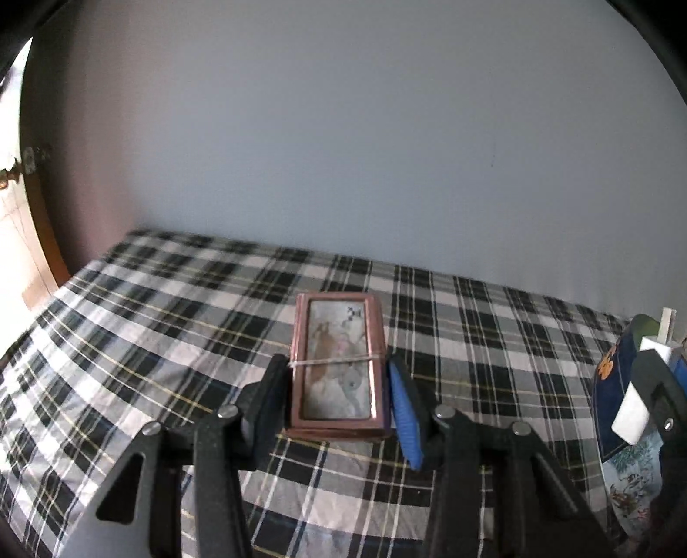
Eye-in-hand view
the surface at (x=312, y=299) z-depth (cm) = 12
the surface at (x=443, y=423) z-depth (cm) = 7
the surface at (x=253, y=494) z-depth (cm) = 10
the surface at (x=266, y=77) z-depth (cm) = 21
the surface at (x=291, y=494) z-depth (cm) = 10
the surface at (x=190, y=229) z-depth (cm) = 33
